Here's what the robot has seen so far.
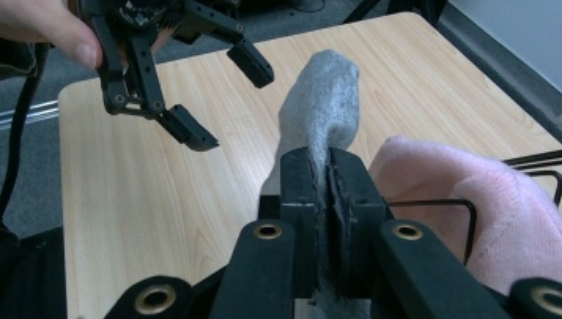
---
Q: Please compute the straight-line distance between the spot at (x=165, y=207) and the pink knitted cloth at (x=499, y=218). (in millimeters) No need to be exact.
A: 313
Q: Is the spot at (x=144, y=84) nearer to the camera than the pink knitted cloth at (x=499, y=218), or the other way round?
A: pink knitted cloth at (x=499, y=218)
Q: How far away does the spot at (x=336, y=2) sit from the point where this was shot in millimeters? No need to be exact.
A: 1681
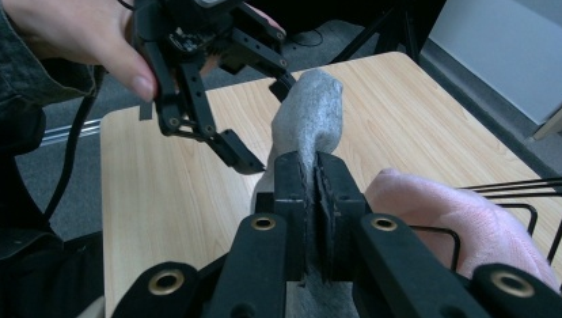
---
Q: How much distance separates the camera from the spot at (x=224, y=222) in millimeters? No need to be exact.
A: 375
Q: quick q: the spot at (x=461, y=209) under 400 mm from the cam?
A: Yes
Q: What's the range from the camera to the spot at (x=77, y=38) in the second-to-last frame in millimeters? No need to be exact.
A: 199
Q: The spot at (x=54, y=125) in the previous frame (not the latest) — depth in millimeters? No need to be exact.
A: 1244
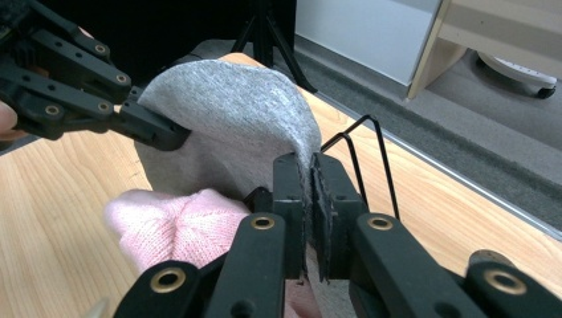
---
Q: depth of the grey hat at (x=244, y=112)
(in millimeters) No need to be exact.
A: 118
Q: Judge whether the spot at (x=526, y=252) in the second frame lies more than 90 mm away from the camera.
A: Yes
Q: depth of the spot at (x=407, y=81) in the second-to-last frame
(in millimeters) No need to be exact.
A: 560
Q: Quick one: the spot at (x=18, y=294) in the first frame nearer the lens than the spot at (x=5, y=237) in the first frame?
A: Yes
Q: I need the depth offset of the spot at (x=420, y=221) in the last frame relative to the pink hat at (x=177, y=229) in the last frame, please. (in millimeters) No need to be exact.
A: 215
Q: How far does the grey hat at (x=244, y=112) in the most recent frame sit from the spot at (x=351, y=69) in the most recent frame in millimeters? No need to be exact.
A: 1533
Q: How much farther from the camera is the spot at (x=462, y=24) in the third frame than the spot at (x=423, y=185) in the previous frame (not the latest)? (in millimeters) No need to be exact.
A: 895
